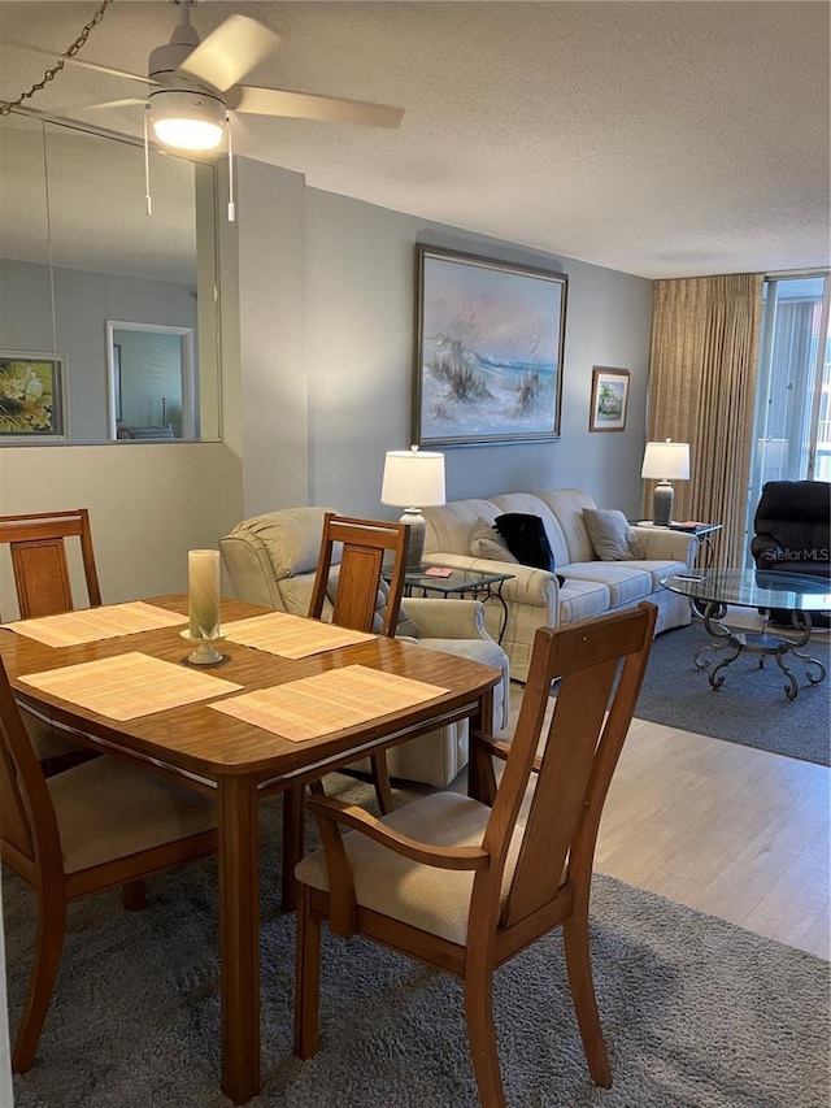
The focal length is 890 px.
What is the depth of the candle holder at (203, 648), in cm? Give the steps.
Endpoints: (185, 659), (226, 659)
Actual size ≈ 10.4 cm
Size in pixels = 226 − 185 = 41 px
Distance = focal length × actual size / size in pixels = 890 × 10.4 / 41 = 225.8 cm
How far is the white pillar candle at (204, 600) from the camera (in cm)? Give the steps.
Endpoints: (204, 549), (204, 640)
Actual size ≈ 23.2 cm
Size in pixels = 640 − 549 = 91 px
Distance = focal length × actual size / size in pixels = 890 × 23.2 / 91 = 226.9 cm
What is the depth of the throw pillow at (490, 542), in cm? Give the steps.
Endpoints: (479, 520), (517, 564)
Actual size ≈ 32.2 cm
Size in pixels = √((517 − 479)² + (564 − 520)²) = 58 px
Distance = focal length × actual size / size in pixels = 890 × 32.2 / 58 = 494.1 cm
